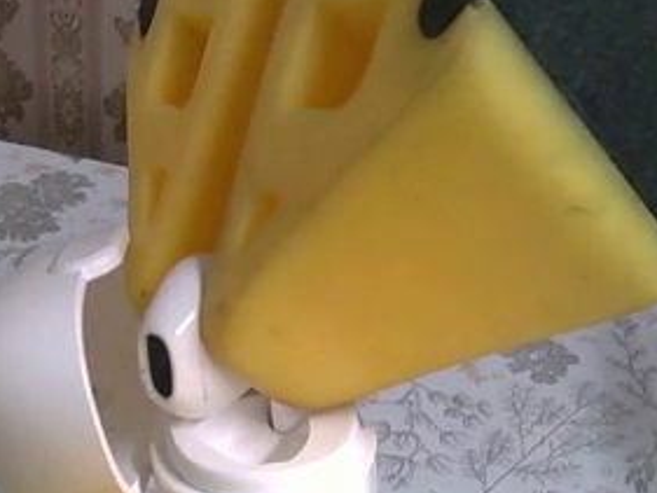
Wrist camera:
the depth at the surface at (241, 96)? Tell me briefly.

From the lens, the surface at (241, 96) is about 0.088 m away.

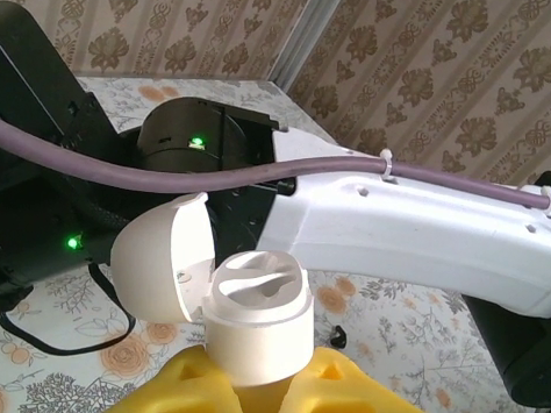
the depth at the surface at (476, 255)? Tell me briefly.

From the lens, the surface at (476, 255) is about 0.234 m away.

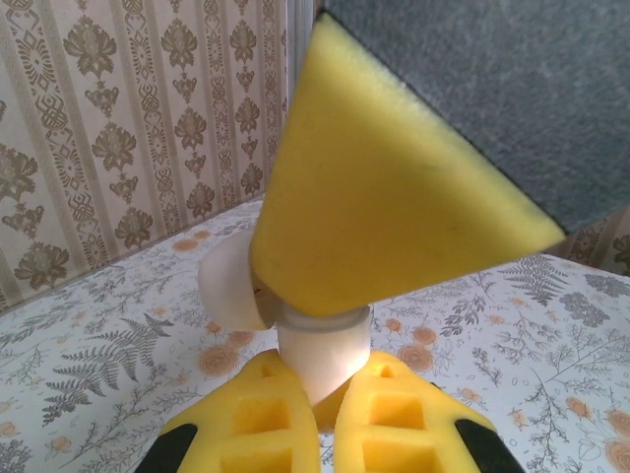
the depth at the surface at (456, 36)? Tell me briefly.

From the lens, the surface at (456, 36) is about 0.038 m away.

